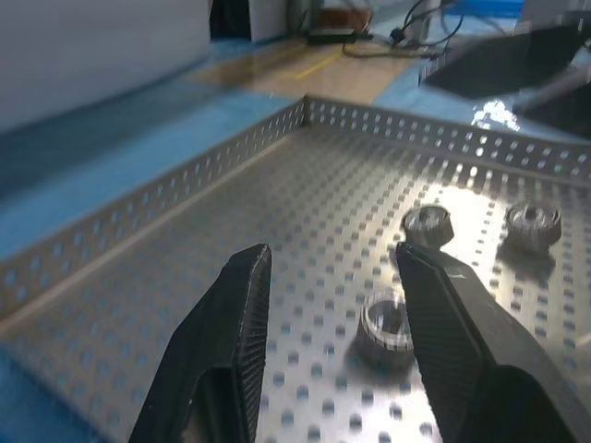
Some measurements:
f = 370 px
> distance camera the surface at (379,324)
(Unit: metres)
0.205 metres
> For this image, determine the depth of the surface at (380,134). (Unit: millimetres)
424 millimetres
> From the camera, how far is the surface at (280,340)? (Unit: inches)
8.3 inches
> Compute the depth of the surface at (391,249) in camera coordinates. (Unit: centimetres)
27.1 centimetres
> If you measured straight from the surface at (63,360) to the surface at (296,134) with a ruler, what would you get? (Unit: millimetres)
330 millimetres
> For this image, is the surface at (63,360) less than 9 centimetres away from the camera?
No
